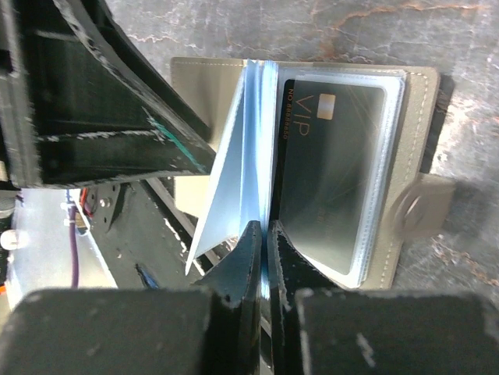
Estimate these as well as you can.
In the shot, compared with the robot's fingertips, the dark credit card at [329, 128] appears higher.
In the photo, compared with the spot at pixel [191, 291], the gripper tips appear higher.
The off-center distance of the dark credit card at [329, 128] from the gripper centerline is 1 inch right.
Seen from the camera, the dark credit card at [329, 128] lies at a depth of 6 inches.
